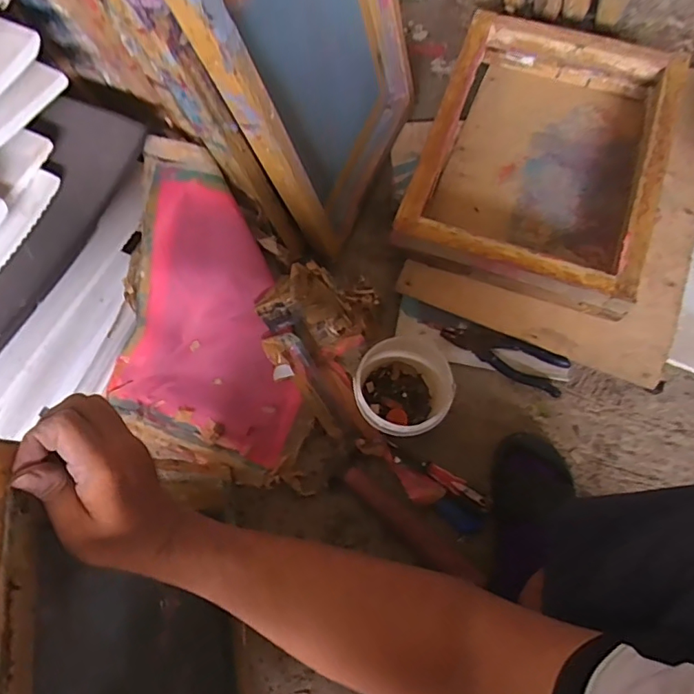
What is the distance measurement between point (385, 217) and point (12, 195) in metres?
0.524

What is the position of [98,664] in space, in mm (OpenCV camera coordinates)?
(-185, 236, 369)

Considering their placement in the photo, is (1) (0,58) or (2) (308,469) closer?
(1) (0,58)

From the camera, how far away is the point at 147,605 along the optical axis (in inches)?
17.28

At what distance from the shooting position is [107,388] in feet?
2.444

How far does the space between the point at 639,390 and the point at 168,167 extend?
731 millimetres

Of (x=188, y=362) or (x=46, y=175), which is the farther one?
(x=188, y=362)

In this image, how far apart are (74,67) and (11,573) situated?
2.002ft

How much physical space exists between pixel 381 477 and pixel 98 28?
649 mm

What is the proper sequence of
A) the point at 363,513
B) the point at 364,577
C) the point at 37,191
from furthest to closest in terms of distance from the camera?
the point at 363,513
the point at 37,191
the point at 364,577

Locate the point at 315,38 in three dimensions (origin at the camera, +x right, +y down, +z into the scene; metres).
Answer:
(-0.040, -0.392, 0.639)

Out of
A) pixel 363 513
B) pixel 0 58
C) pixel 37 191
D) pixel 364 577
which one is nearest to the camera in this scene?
pixel 364 577

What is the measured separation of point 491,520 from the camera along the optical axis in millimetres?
666

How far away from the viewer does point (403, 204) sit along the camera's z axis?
0.768m

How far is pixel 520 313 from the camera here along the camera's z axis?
30.34 inches

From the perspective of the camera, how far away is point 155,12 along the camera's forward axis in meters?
0.476

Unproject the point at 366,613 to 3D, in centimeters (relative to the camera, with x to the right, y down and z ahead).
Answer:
(1.4, 18.6, 34.9)

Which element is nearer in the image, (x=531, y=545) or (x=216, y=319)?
(x=531, y=545)

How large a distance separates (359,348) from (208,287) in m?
0.246

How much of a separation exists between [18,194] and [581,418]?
0.789 m

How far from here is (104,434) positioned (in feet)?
1.136

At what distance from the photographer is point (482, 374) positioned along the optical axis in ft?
2.519

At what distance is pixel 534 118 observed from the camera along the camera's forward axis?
860 millimetres
